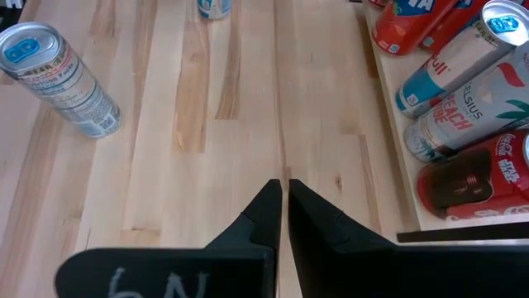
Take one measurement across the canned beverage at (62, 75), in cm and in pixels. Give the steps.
Actual size ~ 5.2 cm
Opposite edges: (44, 100), (78, 56)
Size in pixels = sqrt((78 - 44)**2 + (100 - 56)**2) = 56 px
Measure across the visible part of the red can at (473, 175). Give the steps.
Actual size ~ 6.5 cm
Opposite edges: (471, 146), (478, 217)
Size in pixels = sqrt((478 - 471)**2 + (217 - 146)**2) = 71 px
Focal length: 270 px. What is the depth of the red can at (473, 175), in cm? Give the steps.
Depth = focal length * actual size / size in pixels = 270 * 6.5 / 71 = 24.7 cm
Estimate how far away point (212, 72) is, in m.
0.387
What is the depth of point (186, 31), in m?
0.408
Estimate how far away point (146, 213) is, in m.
0.310
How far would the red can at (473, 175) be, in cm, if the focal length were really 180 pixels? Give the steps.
Depth = focal length * actual size / size in pixels = 180 * 6.5 / 71 = 16.5 cm
